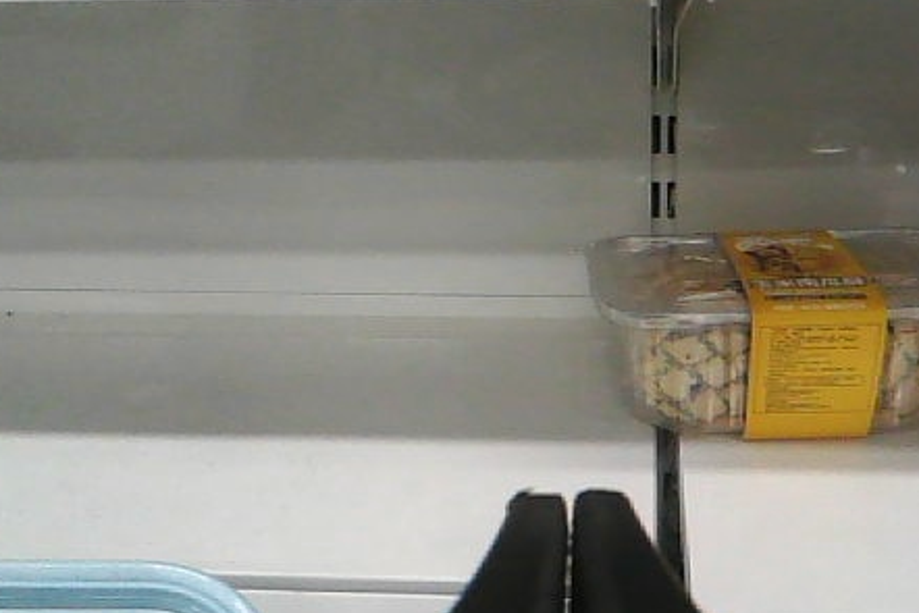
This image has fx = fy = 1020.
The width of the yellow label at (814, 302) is 73 mm.
